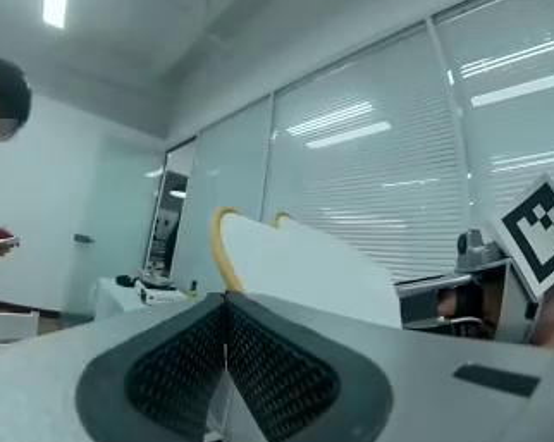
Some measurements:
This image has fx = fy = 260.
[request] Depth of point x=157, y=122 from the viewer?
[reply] approx. 9.6 ft
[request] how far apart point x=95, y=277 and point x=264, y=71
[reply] approx. 8.9 ft
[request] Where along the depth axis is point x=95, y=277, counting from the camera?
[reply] approx. 8.0 ft
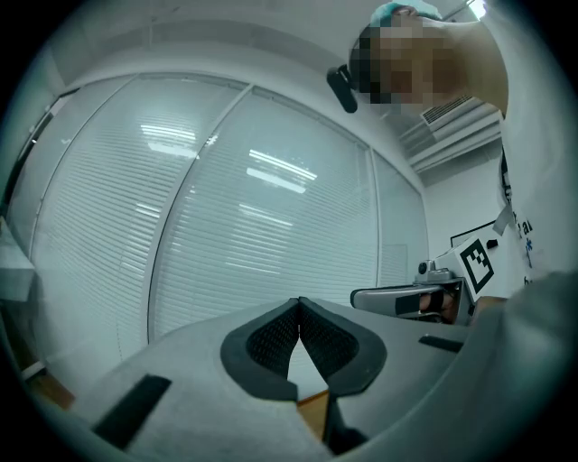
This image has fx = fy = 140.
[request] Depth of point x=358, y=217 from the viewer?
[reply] approx. 2.5 ft
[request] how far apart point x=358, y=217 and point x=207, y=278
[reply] approx. 2.7 ft
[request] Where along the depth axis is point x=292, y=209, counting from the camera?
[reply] approx. 2.0 ft
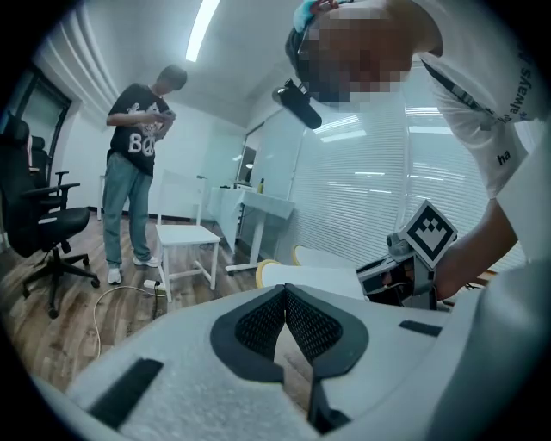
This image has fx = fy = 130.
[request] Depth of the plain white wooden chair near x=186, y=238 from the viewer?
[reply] approx. 2.3 ft
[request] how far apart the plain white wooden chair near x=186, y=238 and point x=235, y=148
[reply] approx. 8.9 ft
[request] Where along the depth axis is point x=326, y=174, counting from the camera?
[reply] approx. 3.6 ft
